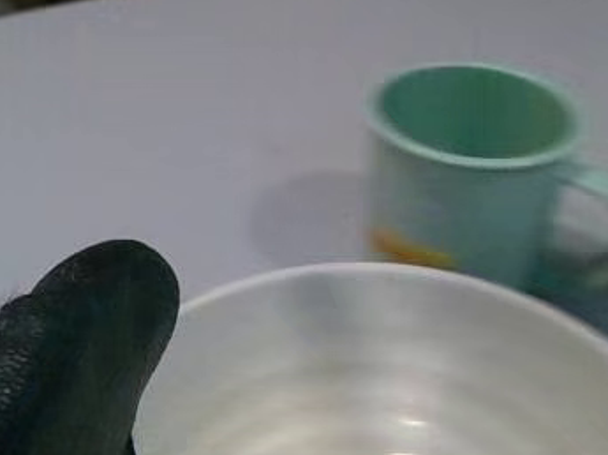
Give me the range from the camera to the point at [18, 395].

Looks like 6.5 cm.

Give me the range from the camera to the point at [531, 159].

Looks like 24.0 cm.

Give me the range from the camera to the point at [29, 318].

Looks like 7.3 cm.

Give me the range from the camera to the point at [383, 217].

Looks like 27.8 cm.

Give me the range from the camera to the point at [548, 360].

Looks like 19.5 cm.

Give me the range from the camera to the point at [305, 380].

Looks like 21.5 cm.

